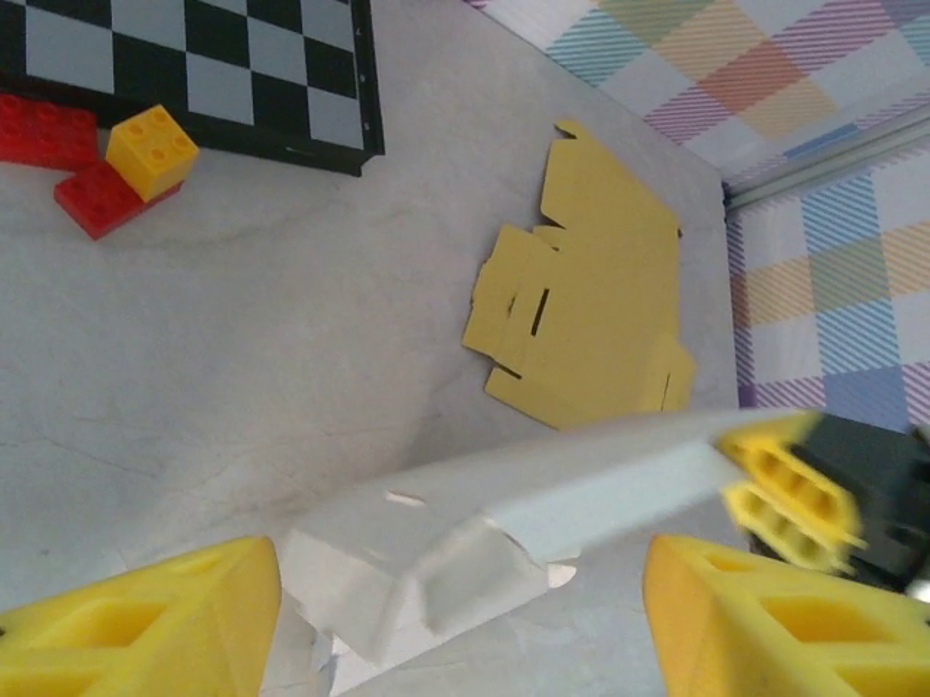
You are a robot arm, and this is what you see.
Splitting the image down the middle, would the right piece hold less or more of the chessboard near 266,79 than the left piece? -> Less
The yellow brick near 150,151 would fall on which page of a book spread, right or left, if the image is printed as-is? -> Left
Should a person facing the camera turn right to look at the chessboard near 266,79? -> Yes
